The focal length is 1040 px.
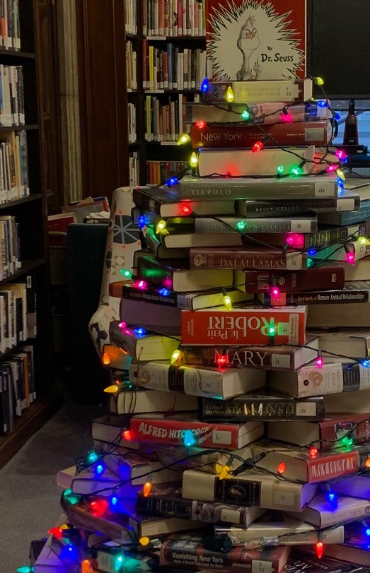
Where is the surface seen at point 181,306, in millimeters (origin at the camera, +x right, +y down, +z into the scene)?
(-7, 39, 1970)

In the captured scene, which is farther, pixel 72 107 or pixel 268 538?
pixel 72 107

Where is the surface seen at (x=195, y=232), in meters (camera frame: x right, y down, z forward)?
(0.02, -0.10, 2.02)

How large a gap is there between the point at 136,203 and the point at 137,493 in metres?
0.60

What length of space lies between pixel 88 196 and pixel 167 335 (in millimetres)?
4256

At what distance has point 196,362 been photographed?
196 centimetres

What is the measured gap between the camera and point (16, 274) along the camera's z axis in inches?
165

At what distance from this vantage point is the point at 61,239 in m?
4.98

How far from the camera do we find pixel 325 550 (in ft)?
6.23

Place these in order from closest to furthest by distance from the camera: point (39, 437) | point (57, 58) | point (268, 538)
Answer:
point (268, 538) → point (39, 437) → point (57, 58)

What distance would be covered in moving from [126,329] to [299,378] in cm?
40

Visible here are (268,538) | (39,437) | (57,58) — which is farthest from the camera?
(57,58)

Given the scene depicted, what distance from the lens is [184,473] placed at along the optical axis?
6.21ft

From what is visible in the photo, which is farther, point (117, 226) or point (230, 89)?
point (117, 226)

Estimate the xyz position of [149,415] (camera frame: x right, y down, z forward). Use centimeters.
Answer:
(-7, 25, 202)

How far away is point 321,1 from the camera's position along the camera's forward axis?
7358mm

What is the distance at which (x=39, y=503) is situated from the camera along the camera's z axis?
345 centimetres

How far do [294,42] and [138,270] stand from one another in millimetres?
547

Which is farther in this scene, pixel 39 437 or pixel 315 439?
pixel 39 437

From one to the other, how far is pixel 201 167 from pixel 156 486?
2.12 feet

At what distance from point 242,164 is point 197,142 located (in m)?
0.12

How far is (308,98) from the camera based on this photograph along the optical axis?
83.4 inches

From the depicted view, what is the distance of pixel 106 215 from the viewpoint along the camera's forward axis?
4.91 metres
